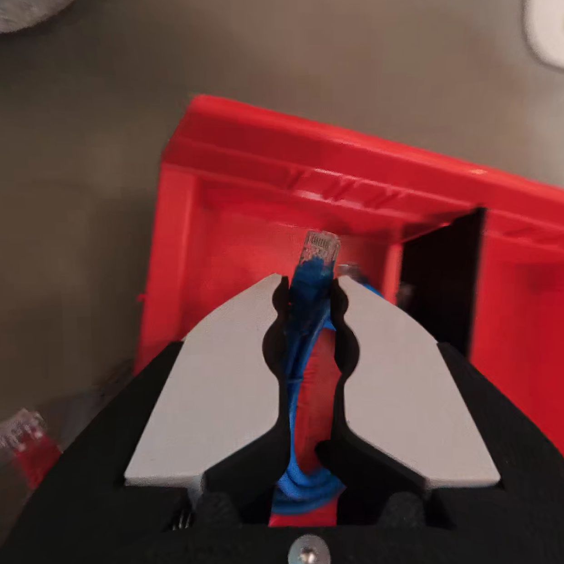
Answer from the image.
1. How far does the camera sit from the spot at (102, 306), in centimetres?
21.2cm
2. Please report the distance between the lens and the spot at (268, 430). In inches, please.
2.8in
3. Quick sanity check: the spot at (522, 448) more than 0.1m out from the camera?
No
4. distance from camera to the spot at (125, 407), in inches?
3.1in
